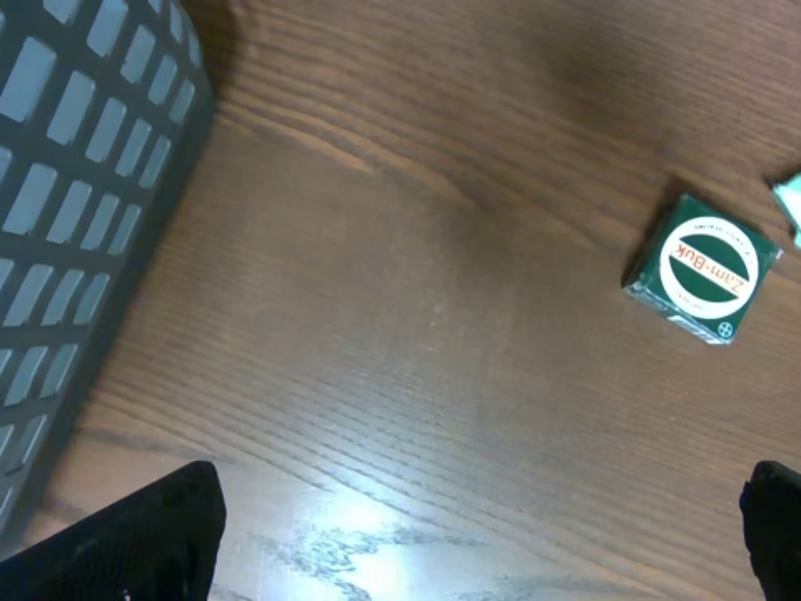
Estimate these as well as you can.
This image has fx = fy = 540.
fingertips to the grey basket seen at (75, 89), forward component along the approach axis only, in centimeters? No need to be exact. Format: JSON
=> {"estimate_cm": 13}
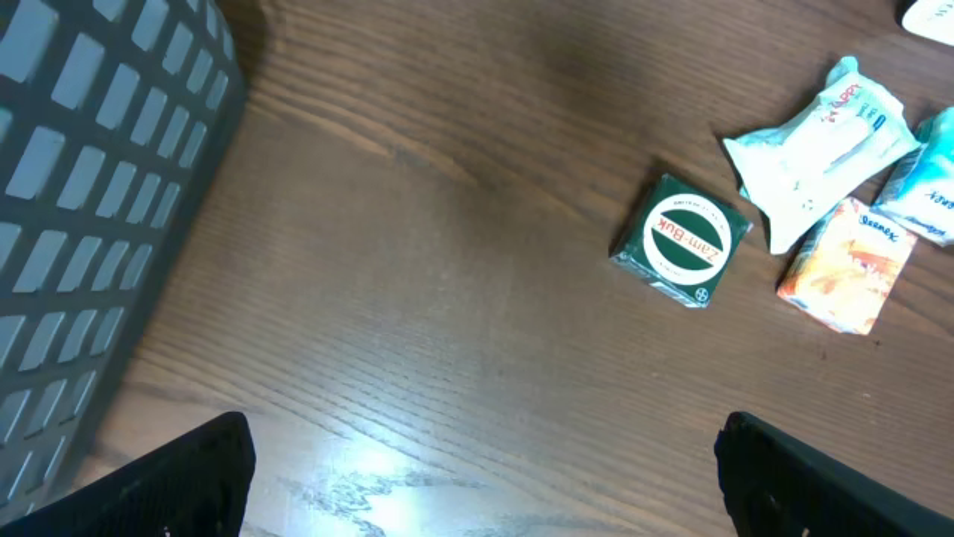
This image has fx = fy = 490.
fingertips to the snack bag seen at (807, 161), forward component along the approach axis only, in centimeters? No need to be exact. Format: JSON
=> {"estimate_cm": 23}
